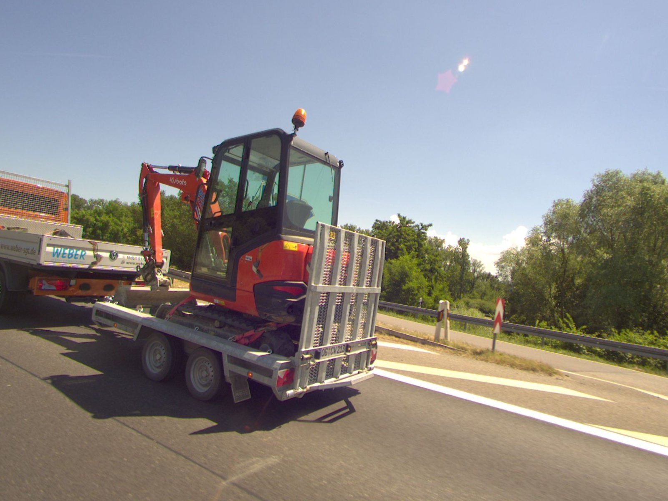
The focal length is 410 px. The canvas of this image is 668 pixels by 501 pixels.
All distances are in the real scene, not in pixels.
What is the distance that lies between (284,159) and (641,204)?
3264 centimetres

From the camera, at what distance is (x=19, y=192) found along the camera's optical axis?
835 cm

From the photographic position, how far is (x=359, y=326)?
11.4 feet

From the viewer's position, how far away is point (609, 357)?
14.8 metres

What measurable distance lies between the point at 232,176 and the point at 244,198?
1.41 feet

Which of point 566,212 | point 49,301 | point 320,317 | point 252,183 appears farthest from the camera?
point 566,212

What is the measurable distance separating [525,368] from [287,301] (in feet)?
19.7

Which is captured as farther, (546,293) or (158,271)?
(546,293)

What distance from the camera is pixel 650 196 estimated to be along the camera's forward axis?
28.1 m

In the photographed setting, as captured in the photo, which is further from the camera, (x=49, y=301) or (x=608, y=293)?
(x=608, y=293)

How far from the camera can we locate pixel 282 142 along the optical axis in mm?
4412

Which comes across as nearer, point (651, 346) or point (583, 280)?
point (651, 346)

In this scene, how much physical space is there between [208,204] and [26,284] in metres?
3.01

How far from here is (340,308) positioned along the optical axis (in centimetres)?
362

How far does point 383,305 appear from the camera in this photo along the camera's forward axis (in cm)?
351

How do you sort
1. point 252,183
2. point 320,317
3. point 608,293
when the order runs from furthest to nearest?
1. point 608,293
2. point 252,183
3. point 320,317

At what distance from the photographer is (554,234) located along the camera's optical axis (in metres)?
37.7

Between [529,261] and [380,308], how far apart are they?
34.8 metres

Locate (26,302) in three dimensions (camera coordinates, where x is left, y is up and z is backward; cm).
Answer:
(452, -74, -612)

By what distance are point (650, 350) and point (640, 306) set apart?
19.3m

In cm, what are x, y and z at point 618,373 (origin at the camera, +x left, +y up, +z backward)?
(-741, -307, -1052)

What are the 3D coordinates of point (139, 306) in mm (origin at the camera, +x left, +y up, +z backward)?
(2932, -811, -6236)

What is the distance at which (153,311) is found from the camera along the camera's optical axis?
6150 millimetres
